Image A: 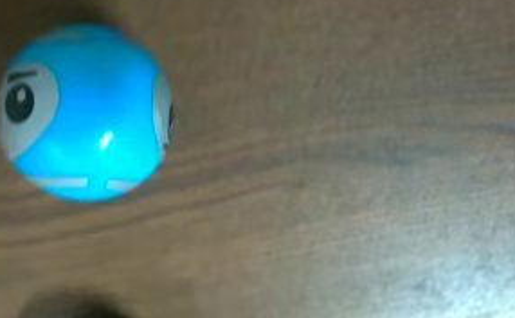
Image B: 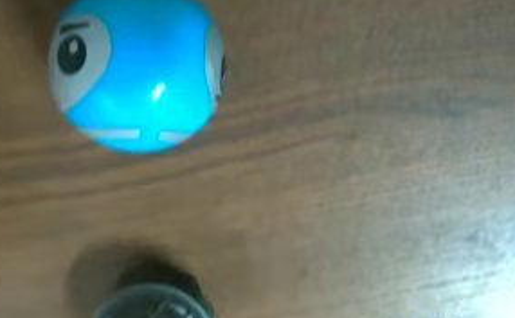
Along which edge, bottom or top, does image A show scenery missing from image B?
top

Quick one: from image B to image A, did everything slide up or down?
down

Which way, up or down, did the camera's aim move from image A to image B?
down

